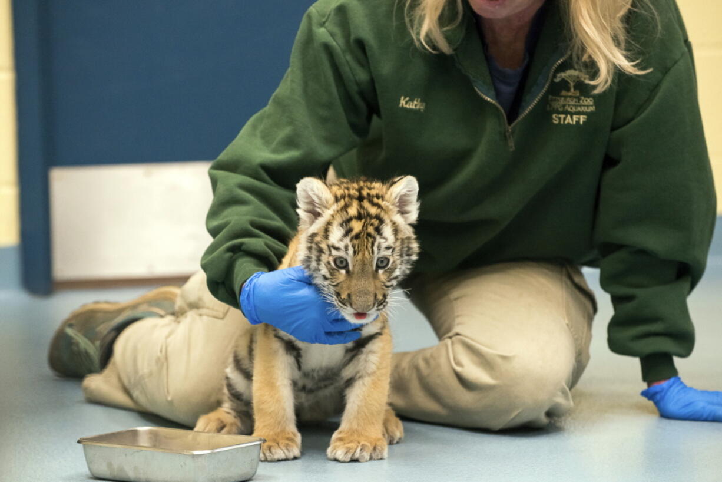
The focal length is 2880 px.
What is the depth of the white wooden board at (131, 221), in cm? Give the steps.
Opposite edges: (50, 238), (211, 238)
Real size ~ 34.9 cm
Size in pixels = 211 - 50 = 161 px
Distance = focal length * real size / size in pixels = 2880 * 34.9 / 161 = 624.3 cm
